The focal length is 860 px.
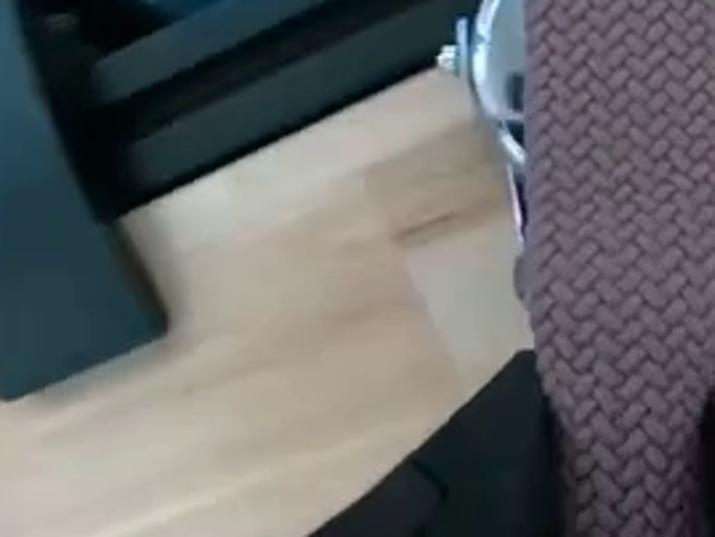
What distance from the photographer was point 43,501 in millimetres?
129

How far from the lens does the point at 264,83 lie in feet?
0.388

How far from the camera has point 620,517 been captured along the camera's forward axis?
8.6 centimetres

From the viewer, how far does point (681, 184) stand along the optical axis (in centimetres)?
8.7

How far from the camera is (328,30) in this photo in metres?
0.116

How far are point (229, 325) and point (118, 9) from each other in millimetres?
46

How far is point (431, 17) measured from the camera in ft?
0.366

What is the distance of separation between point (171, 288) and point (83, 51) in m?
0.034

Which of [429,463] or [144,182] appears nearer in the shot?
[429,463]

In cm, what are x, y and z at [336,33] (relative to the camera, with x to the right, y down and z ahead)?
(-0.2, -3.1, 11.5)

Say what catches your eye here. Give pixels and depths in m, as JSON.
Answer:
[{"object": "braided brown strap", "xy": [620, 211], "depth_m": 0.089}]

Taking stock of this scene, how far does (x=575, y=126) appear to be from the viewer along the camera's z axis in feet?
0.295

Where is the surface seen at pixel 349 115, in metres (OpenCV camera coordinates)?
(-0.001, -0.020, 0.115)

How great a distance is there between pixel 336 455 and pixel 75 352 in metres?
0.037

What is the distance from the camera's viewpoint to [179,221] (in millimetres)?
122

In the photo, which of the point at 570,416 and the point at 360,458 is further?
the point at 360,458

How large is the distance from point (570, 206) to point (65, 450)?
0.079 metres
